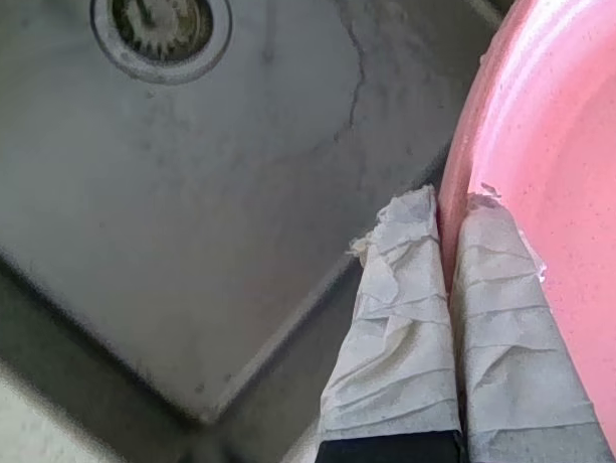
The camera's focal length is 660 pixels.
- Estimate how far from the lens the round drain strainer at pixel <162, 19> is. A rough figure will do. Spell it out.
- Twenty-four inches.
- Measure the straight-line distance from the steel sink at pixel <132, 185> to the spot at <151, 48>. A rough figure will do. Spell it out.
- Five inches.
- Of the spot at <270, 135> and the spot at <37, 314>, which lies nearer to the camera?
- The spot at <37, 314>.
